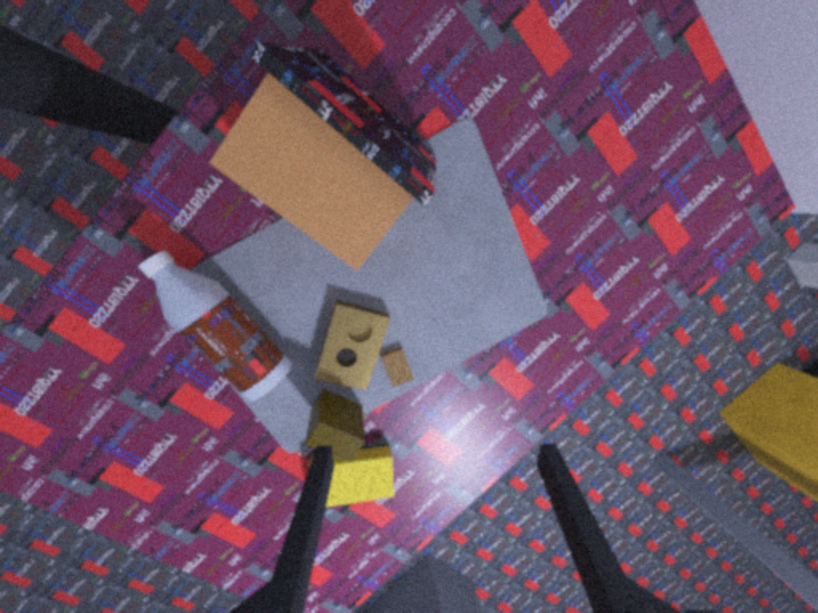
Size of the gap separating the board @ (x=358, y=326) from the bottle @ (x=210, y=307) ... 3.2 centimeters
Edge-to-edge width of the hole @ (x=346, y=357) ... 2.7 centimeters
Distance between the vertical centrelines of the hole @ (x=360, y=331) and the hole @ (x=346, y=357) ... 4.0 centimeters
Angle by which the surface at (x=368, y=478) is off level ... 0 degrees
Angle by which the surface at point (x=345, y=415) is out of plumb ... 0 degrees
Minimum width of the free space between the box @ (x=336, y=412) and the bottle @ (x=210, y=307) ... 6.1 centimeters
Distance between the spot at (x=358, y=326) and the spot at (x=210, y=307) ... 16.6 centimeters
